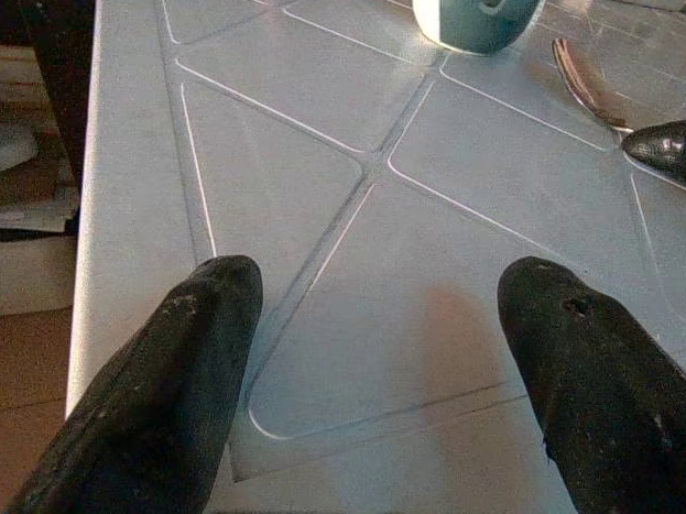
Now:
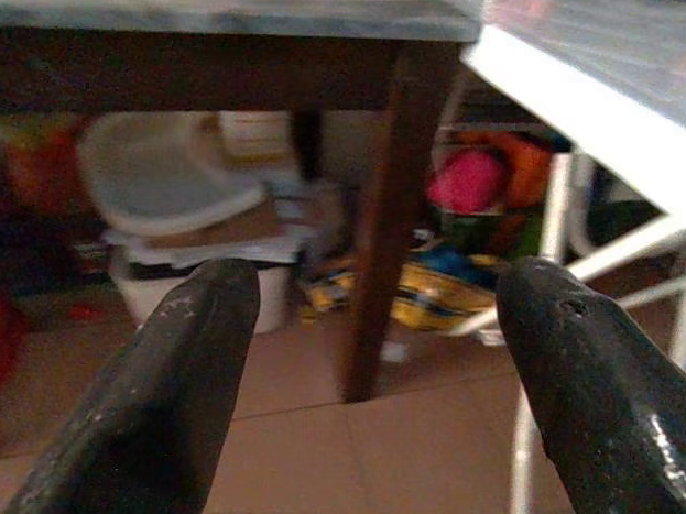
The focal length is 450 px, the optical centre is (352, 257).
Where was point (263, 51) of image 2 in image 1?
out of view
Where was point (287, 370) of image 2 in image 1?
hidden
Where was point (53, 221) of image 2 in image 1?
out of view
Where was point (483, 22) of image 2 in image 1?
out of view
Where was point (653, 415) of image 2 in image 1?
on the gripper
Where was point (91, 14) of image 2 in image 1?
out of view
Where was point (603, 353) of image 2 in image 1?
on the gripper
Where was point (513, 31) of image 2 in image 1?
out of view
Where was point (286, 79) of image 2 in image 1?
out of view
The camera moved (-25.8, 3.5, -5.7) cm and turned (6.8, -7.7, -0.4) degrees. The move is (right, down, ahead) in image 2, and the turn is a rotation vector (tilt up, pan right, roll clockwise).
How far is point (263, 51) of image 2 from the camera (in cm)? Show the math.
In image 1: out of view, so can't triangulate
Depth by eye: about 38.1 cm
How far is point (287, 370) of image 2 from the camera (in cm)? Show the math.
In image 1: hidden, so can't triangulate
Depth by eye: about 91.0 cm
